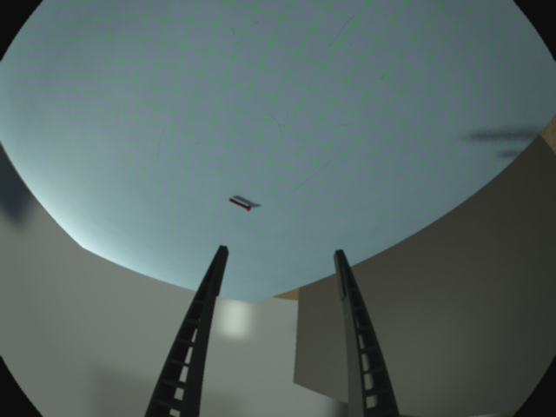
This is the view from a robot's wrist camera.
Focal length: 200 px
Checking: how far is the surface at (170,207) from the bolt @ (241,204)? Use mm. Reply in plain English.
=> About 105 mm.
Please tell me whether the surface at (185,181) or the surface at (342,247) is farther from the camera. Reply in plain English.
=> The surface at (342,247), I'd say.
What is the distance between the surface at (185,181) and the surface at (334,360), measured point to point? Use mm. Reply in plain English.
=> roughly 781 mm
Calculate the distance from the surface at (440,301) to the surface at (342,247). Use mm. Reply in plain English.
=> Just about 352 mm.
